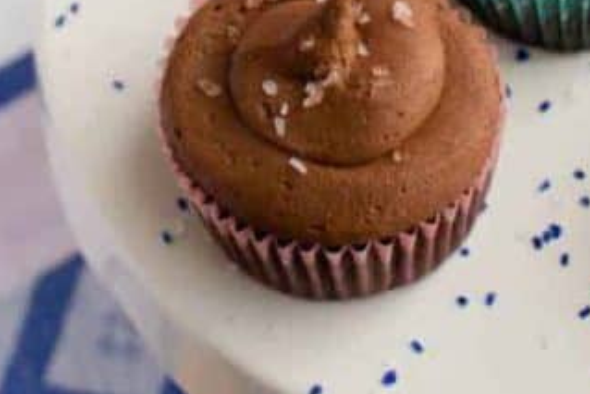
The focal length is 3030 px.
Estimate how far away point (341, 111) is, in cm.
59.3
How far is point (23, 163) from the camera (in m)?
0.75
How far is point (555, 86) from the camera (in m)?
0.64
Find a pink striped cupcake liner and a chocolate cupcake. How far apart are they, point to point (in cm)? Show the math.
Pink striped cupcake liner: pixel (320, 258), depth ≈ 60.4 cm
Chocolate cupcake: pixel (333, 121), depth ≈ 59.4 cm
Difference across the image ≈ 2.8 cm
Depth difference = 60.4 − 59.4 = 1.0 cm
Straight-line distance = √(difference across the image² + depth difference²) = √(2.8² + 1.0²) = 3.0 cm
